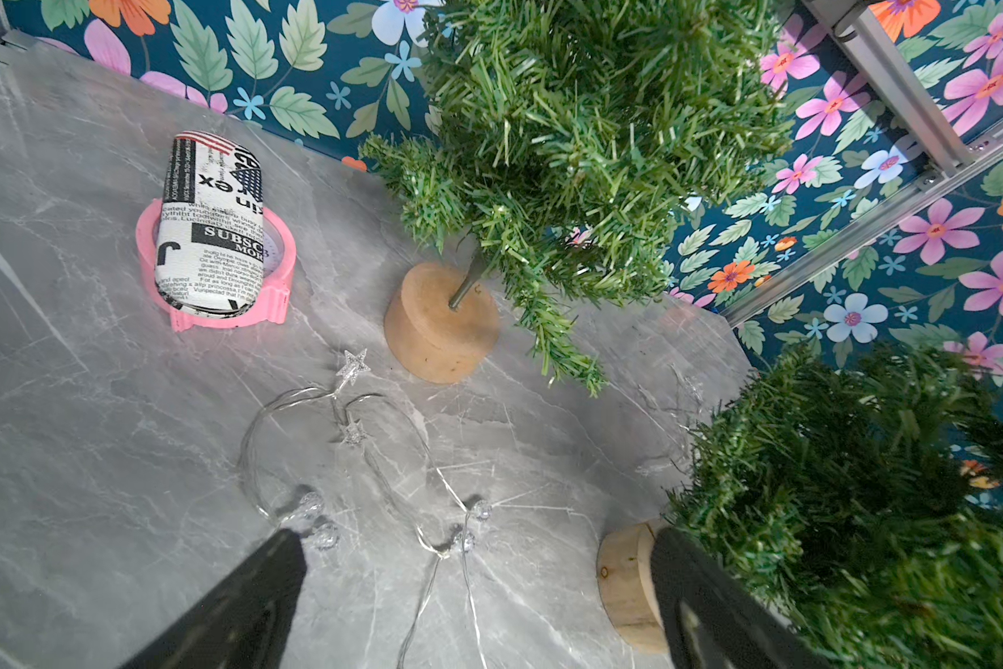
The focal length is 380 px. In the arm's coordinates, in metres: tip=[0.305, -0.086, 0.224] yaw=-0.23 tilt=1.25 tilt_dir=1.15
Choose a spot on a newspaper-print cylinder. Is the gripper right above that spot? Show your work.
Newspaper-print cylinder: pixel (212, 223)
Spot straight below the gripper: (317, 638)
Offset right in the image ≈ -0.142 m
Offset up in the image ≈ 0.201 m
Image right, in the arm's axes = (cos(yaw), sin(yaw)) = (cos(-0.23), sin(-0.23)) = (0.974, -0.228)
Image up, in the arm's axes = (-sin(yaw), cos(yaw)) = (0.228, 0.974)
Move = offset right · image right + offset up · image up = -0.142 · (0.974, -0.228) + 0.201 · (0.228, 0.974) = (-0.092, 0.228) m
Target = tip + move = (0.305, -0.086) + (-0.092, 0.228) = (0.213, 0.142) m
Distance to move = √((-0.092)² + 0.228²) = 0.246 m
Lined up (within 0.02 m)? 0.246 ≥ 0.02, so no
